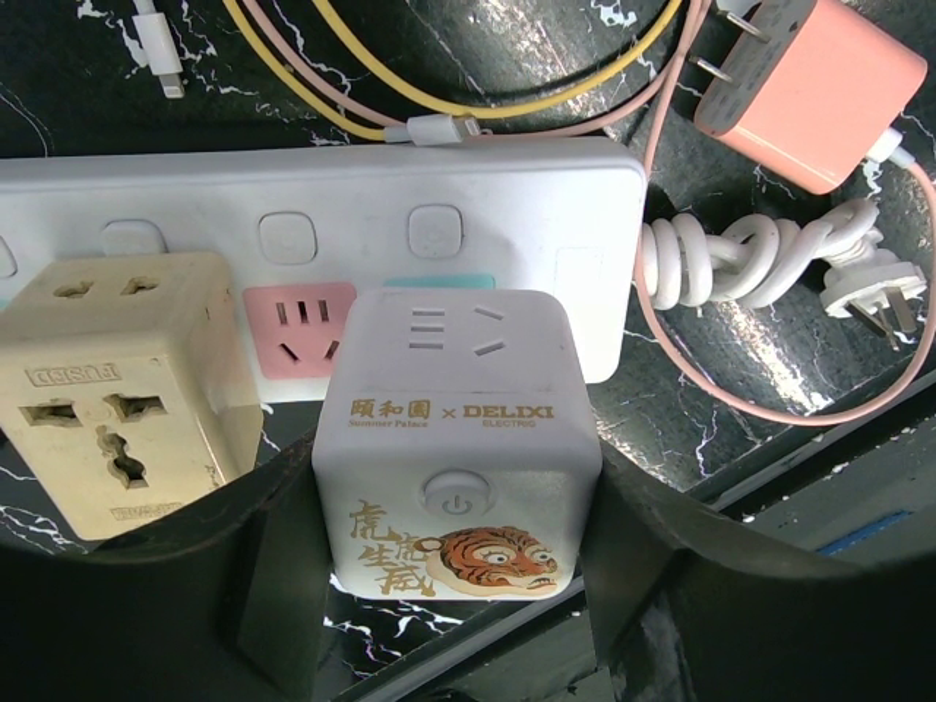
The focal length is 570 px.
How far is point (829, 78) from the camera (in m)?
0.152
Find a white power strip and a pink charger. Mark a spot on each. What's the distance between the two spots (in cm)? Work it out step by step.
White power strip: at (537, 212), depth ≈ 16.2 cm
Pink charger: at (810, 88), depth ≈ 15.3 cm
Difference across the image ≈ 8.0 cm
Depth difference = 16.2 − 15.3 = 0.9 cm
Total distance = √(difference across the image² + depth difference²) = √(8.0² + 0.9²) = 8.1 cm
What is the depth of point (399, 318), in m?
0.135
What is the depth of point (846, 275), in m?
0.198
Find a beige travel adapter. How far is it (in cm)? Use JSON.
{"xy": [132, 413], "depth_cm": 13.5}
